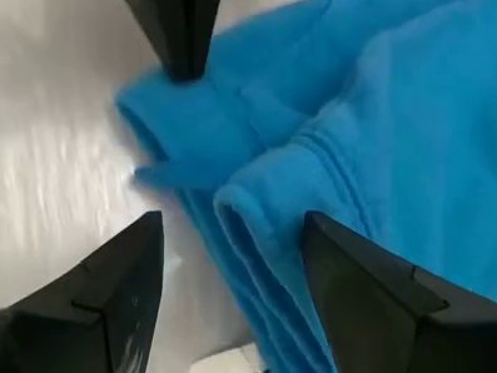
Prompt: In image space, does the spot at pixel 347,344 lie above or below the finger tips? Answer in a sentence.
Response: In the photo, the spot at pixel 347,344 is below the finger tips.

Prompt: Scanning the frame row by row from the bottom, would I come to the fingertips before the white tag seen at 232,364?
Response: Nope.

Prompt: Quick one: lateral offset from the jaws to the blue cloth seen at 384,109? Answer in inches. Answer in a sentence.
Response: For the fingers to line up with the blue cloth seen at 384,109, the hand should shift 2.2 inches right.

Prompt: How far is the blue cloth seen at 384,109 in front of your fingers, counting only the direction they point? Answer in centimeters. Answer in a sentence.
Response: Looking down the gripper's axis, the fingertips are behind the blue cloth seen at 384,109 by 3.9 centimeters.

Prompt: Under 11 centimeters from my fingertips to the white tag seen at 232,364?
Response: Yep

